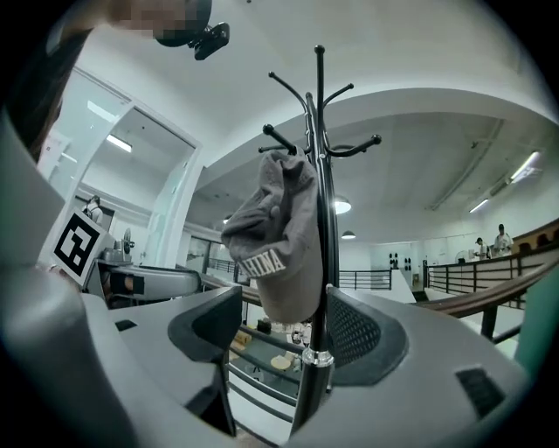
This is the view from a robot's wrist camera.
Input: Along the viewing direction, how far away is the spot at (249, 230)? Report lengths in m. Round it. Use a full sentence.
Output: The estimated depth of the spot at (249, 230) from the camera is 0.16m.
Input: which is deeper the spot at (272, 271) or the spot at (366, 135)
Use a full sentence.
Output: Between the spot at (272, 271) and the spot at (366, 135), the greater distance from the camera belongs to the spot at (366, 135).
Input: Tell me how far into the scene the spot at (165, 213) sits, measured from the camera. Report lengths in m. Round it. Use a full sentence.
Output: Looking through the camera, the spot at (165, 213) is about 1.14m away.
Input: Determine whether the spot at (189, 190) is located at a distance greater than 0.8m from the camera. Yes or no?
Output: yes
